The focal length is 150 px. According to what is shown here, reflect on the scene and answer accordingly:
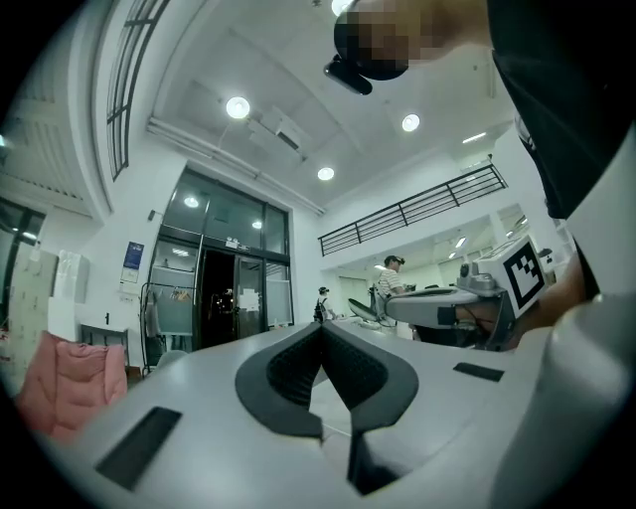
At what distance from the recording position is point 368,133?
13.603 feet

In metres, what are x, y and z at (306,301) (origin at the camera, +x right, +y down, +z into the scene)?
(-0.378, 1.628, 4.632)

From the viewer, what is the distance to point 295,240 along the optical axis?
507.7 centimetres

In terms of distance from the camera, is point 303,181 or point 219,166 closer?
point 219,166

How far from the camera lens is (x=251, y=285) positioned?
3.730 meters

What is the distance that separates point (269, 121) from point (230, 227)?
9.808 ft

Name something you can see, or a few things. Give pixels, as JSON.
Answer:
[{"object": "hall", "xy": [393, 278]}]

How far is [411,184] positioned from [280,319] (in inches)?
232.22

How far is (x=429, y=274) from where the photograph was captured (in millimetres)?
6820

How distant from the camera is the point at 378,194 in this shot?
4.937 meters

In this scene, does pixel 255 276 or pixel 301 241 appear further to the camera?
pixel 301 241

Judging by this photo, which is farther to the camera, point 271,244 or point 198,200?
point 271,244

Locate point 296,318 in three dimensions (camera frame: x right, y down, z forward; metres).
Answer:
(-0.662, 2.066, 4.298)

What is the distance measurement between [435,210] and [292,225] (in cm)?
462.3

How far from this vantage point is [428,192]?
12.211ft

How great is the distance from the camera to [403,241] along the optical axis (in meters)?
4.033

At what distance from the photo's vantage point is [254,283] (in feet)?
12.544

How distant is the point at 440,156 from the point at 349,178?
11.443 ft
